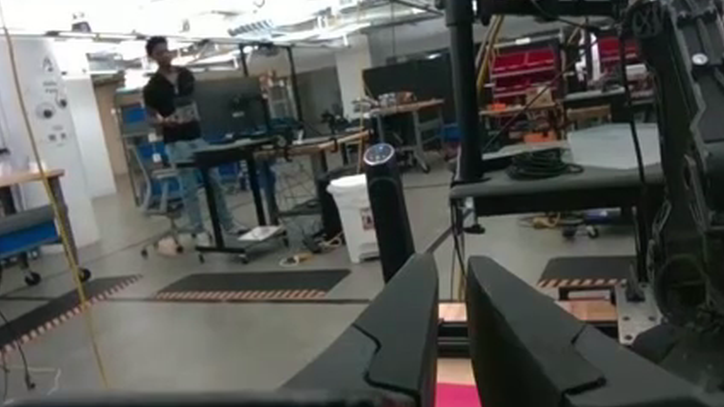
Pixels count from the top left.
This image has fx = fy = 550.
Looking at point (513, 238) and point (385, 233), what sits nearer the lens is point (385, 233).
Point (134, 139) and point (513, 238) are 4.0 m apart.
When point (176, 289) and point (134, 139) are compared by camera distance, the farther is point (134, 139).
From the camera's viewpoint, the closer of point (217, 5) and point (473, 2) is point (473, 2).
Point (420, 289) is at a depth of 0.1 m.
